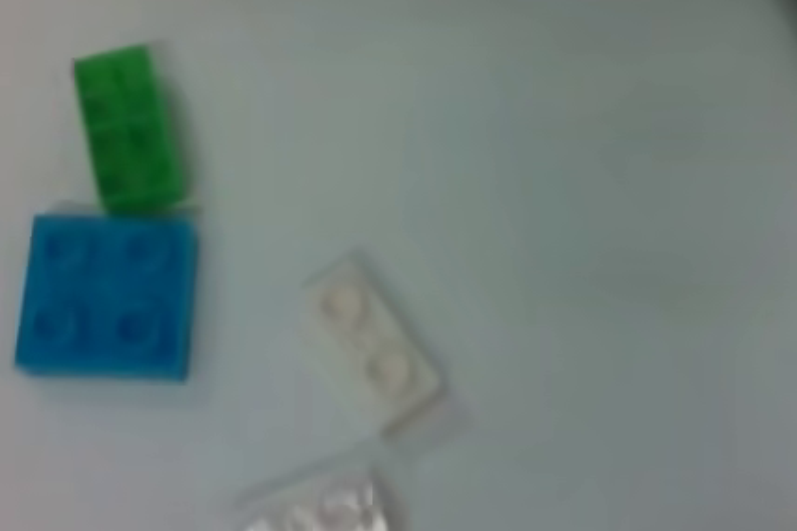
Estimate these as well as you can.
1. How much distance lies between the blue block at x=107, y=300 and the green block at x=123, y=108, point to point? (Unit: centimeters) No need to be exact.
about 4 cm
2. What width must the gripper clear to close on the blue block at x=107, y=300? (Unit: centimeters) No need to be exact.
about 3 cm
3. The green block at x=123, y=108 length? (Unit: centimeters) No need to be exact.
about 3 cm
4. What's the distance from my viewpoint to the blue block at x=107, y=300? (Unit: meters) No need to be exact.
about 0.22 m
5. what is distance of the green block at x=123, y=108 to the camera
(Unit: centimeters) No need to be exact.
about 23 cm
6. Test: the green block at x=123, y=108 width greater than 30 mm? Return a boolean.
false
